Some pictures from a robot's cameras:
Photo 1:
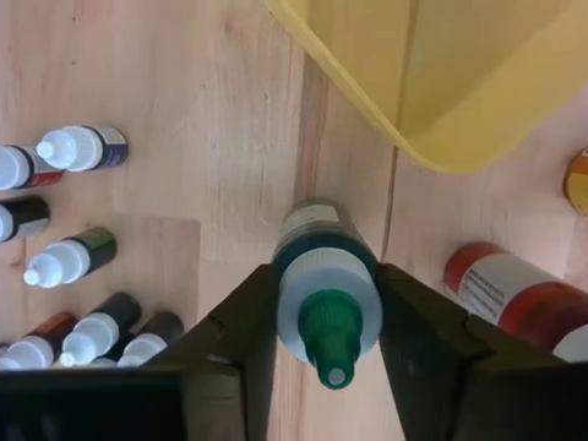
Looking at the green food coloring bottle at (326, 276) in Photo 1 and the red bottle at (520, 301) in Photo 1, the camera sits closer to the green food coloring bottle.
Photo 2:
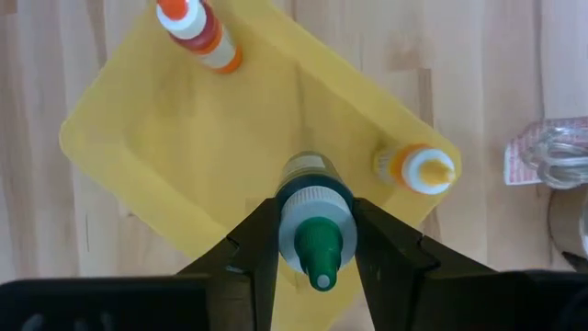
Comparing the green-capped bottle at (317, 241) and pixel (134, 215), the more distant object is pixel (134, 215).
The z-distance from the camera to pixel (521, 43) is 26 centimetres.
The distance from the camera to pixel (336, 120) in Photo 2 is 28 centimetres.
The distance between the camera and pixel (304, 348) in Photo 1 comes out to 10 centimetres.
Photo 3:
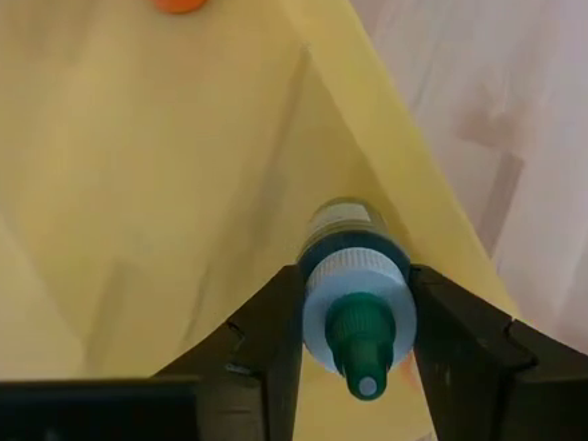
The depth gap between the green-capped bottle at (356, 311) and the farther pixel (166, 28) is 12 centimetres.
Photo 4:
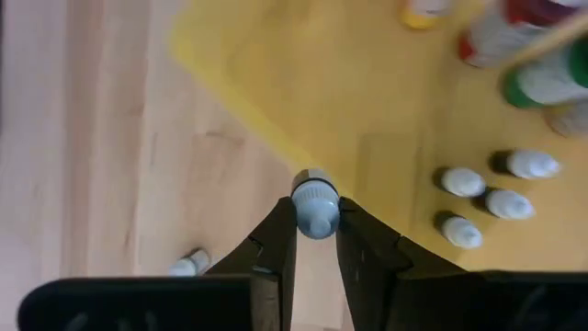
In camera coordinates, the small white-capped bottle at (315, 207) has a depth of 10 centimetres.
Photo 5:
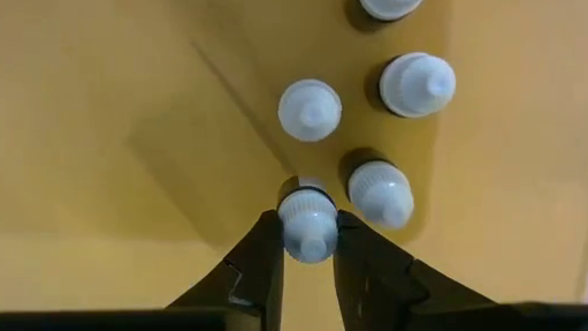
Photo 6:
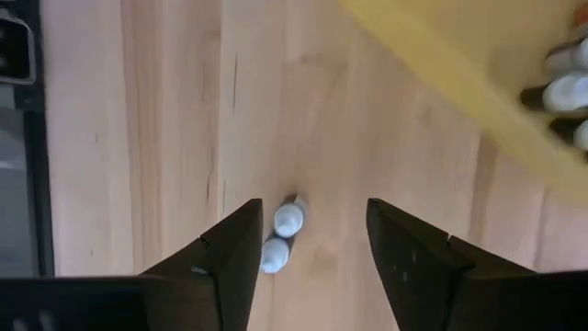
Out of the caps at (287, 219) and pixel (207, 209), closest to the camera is the caps at (287, 219).
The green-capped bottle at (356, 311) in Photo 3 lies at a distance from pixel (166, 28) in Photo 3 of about 18 centimetres.
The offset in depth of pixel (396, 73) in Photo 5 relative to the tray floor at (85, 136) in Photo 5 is -4 centimetres.
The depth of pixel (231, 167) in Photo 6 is 22 centimetres.
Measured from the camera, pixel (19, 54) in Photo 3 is 21 centimetres away.
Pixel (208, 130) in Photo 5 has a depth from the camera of 14 centimetres.
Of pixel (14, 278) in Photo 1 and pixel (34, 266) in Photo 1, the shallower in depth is pixel (34, 266) in Photo 1.
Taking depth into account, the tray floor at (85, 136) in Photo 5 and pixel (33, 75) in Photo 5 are 3 centimetres apart.
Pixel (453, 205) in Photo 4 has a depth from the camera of 22 centimetres.
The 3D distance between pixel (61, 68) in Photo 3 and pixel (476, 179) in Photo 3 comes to 21 centimetres.
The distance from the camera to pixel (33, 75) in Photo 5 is 14 centimetres.
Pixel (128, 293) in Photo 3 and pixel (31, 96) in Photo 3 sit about 10 centimetres from each other.
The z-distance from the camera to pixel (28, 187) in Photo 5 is 15 centimetres.
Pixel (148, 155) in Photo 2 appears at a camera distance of 29 centimetres.
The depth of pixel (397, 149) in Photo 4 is 22 centimetres.
